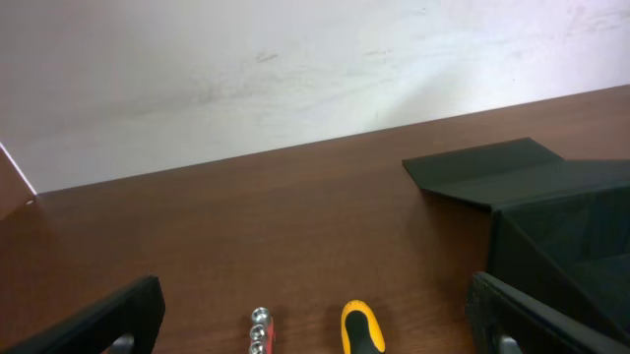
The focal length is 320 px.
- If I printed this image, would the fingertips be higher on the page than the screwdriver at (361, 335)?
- Yes.
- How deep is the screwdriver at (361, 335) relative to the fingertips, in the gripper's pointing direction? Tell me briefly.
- Looks like 8.6cm.
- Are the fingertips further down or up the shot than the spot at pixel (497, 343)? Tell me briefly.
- The fingertips are further up in the shot.
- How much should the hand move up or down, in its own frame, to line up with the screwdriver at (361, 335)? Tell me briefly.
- 13.2cm down in the tool frame.
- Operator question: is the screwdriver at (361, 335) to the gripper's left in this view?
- No
